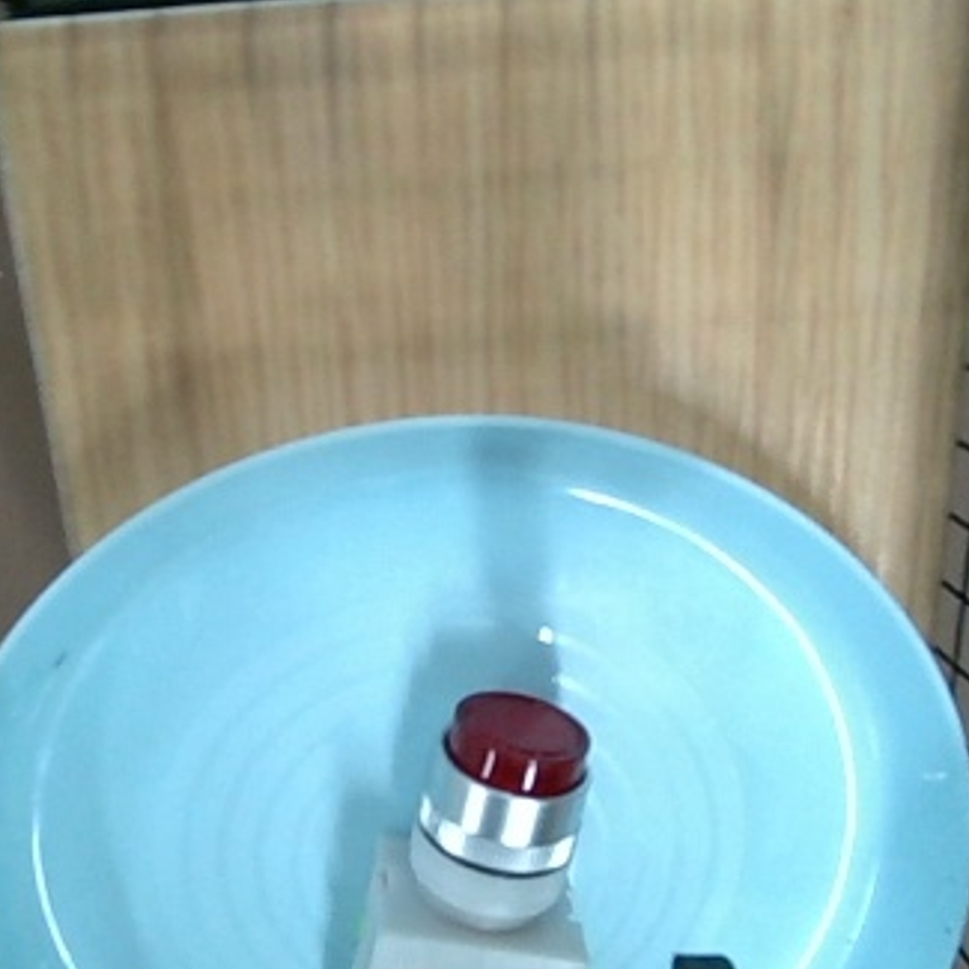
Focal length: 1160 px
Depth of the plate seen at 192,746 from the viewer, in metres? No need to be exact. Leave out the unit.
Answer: 0.21
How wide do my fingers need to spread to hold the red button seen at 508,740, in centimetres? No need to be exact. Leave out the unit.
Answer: 2
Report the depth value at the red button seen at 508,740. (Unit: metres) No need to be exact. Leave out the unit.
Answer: 0.19
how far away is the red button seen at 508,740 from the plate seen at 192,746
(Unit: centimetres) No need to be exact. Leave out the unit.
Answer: 6
